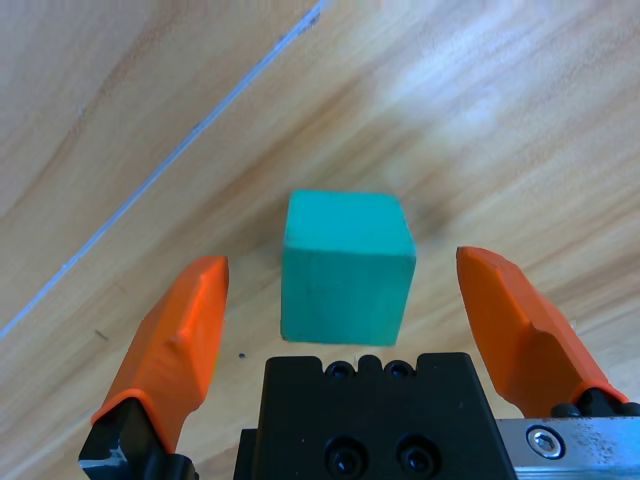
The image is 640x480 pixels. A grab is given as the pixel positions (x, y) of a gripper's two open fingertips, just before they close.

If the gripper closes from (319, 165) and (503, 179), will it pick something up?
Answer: No

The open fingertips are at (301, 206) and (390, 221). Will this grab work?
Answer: No

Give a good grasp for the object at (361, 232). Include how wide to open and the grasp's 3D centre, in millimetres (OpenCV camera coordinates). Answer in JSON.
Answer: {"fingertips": [[257, 241], [421, 255]], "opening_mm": 64, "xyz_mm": [8, 2, 152]}

